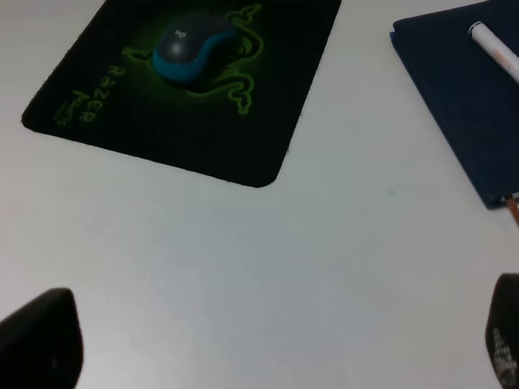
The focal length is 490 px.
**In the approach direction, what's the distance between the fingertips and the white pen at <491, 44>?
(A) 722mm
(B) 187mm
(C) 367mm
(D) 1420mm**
(C)

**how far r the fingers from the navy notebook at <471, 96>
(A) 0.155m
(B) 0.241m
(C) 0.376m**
(C)

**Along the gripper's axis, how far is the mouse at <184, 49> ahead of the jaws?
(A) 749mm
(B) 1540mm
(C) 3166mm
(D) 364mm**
(D)

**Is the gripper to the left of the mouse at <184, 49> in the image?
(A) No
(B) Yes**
(A)

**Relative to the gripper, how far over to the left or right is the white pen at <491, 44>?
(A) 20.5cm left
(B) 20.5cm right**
(B)

